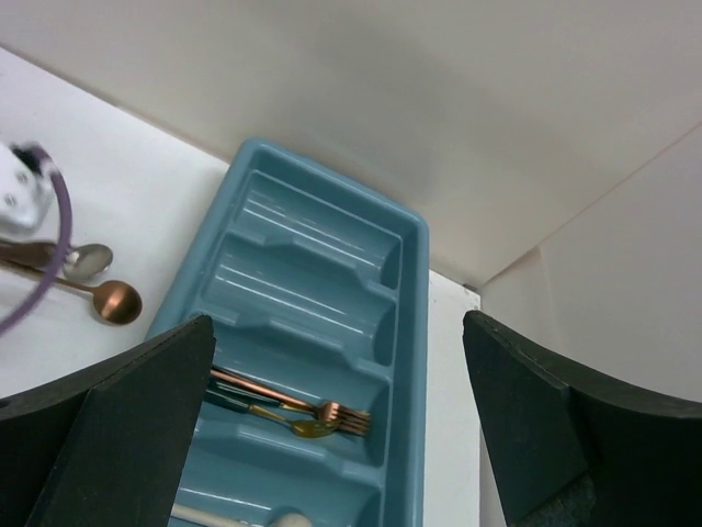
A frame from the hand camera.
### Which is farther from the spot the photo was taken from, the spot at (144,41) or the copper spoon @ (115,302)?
The spot at (144,41)

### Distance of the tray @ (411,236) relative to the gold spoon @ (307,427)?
0.315m

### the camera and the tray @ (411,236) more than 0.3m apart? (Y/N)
Y

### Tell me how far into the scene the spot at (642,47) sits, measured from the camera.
0.453m

